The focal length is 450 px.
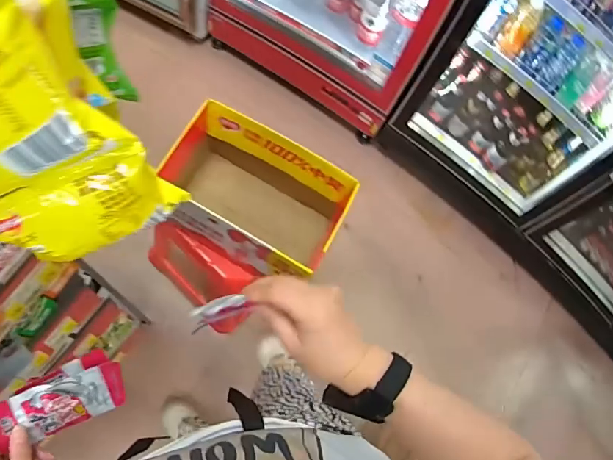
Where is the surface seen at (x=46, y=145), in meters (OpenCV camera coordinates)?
(-0.107, -0.035, 0.163)

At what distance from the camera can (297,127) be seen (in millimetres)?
1640

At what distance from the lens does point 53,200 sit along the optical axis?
22.2 centimetres

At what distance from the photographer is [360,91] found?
1.379 meters

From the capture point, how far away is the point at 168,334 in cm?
126.0

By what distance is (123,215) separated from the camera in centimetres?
25.4

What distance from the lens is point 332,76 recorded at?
1.397 meters

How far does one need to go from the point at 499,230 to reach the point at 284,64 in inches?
37.39

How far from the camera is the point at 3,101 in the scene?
0.447ft

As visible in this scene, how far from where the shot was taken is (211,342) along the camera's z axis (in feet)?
4.390

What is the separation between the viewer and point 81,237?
9.80 inches

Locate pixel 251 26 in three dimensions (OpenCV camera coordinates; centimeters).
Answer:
(-15.8, -68.4, 141.7)

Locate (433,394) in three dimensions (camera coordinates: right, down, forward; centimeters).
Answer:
(12.2, 14.3, 37.5)
